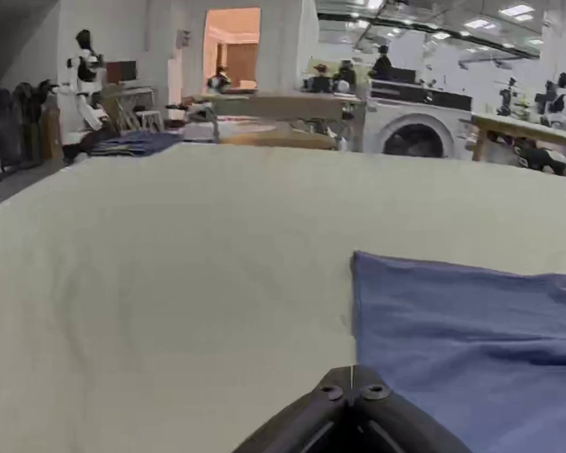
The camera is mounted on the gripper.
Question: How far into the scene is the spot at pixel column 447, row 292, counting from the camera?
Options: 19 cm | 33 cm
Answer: 33 cm

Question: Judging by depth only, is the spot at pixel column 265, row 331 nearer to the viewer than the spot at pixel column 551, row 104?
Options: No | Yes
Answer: Yes

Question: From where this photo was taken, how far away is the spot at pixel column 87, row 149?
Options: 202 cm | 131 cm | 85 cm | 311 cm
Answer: 311 cm

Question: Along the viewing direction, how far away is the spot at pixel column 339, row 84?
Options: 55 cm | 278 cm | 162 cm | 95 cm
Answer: 278 cm

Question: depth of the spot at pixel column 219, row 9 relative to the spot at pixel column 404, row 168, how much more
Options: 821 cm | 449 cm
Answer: 449 cm

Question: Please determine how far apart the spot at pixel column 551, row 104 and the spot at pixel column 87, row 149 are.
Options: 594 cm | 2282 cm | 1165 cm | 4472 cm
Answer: 594 cm

